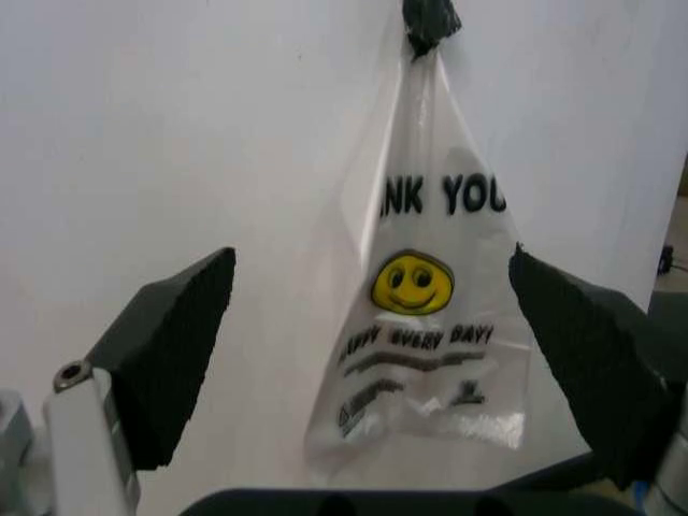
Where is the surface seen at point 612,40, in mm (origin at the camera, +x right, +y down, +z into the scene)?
(357, -217, 460)

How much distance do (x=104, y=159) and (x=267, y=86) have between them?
0.158 m

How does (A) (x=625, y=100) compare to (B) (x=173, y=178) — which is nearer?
(B) (x=173, y=178)

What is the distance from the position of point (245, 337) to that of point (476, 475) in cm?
42.3

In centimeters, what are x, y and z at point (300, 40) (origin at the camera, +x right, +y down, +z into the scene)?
(-4.2, -16.3, 34.5)

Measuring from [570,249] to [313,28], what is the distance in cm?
44.3

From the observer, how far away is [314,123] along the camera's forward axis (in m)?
0.367

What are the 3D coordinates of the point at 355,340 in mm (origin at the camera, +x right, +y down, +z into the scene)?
(16, 75, 433)

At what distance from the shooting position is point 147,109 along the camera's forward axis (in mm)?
319

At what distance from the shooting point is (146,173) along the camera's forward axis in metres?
0.330

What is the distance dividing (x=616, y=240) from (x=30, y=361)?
77.6 centimetres

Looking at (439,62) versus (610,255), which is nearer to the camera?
(439,62)

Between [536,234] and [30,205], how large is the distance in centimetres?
58.7

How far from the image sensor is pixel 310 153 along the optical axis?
0.373 metres

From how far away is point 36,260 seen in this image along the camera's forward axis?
1.047 ft

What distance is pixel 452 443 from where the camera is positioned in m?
0.542

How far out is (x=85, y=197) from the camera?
320mm

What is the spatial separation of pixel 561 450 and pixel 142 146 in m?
0.743

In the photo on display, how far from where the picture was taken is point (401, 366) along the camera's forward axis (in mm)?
456

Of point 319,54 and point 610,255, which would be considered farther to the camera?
point 610,255

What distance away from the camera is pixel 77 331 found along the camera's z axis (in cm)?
34.3
